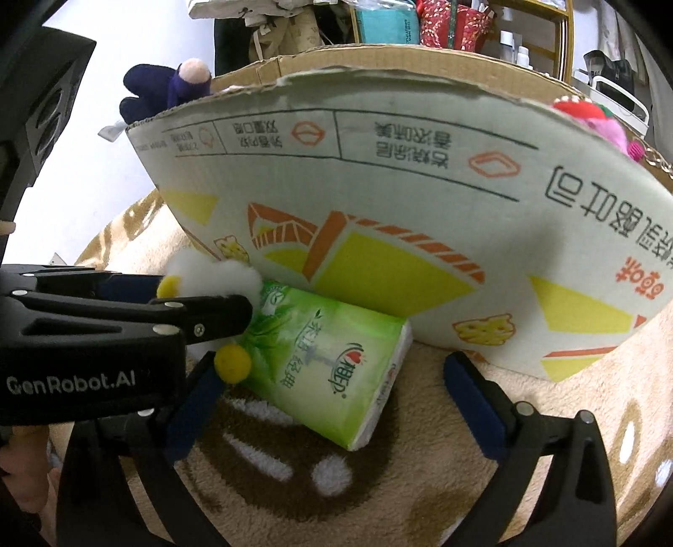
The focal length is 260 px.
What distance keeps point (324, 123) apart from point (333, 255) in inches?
1.94

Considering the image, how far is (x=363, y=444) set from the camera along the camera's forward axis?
88mm

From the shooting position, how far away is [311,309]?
0.353ft

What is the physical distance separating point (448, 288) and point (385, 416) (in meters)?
0.066

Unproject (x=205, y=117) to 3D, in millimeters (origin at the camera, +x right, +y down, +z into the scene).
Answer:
(-40, -49, 61)

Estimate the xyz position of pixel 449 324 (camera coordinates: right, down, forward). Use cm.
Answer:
(4.4, 1.7, 9.3)

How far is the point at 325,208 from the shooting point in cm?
7.5

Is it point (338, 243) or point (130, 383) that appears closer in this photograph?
point (130, 383)

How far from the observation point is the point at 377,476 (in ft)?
0.291

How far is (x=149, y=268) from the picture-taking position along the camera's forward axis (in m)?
0.179

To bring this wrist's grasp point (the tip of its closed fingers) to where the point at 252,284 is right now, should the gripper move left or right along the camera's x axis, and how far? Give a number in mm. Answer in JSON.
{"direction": "left", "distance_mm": 37}

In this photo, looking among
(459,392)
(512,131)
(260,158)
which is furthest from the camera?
(459,392)

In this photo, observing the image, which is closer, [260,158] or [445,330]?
[260,158]

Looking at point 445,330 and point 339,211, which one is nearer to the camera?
point 339,211

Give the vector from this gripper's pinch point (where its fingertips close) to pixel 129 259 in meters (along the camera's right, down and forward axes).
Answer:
(-0.204, -0.056, 0.068)

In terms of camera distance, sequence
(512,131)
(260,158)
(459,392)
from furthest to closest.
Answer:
(459,392), (260,158), (512,131)

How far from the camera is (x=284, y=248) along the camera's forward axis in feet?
0.341

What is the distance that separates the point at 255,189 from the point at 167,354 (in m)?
0.059

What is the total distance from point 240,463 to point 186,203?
13.4 cm

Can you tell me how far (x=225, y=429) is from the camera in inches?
4.36

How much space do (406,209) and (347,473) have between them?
10.9cm

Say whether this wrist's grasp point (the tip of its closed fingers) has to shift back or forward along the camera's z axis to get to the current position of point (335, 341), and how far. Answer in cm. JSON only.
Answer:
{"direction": "back", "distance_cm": 3.1}

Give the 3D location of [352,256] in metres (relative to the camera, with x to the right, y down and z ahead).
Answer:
(0.006, -0.008, 0.088)

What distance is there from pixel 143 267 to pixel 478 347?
0.248 m

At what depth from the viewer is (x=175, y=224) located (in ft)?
0.689

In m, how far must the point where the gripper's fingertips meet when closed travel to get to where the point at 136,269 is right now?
0.193

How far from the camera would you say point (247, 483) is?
93 millimetres
